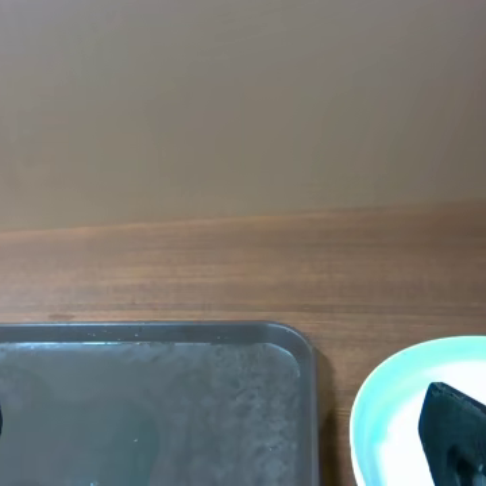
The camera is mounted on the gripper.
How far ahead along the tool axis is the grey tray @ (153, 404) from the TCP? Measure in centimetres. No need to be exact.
18 cm
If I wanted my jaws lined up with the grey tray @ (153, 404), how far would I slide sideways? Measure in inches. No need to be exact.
2 in to the left
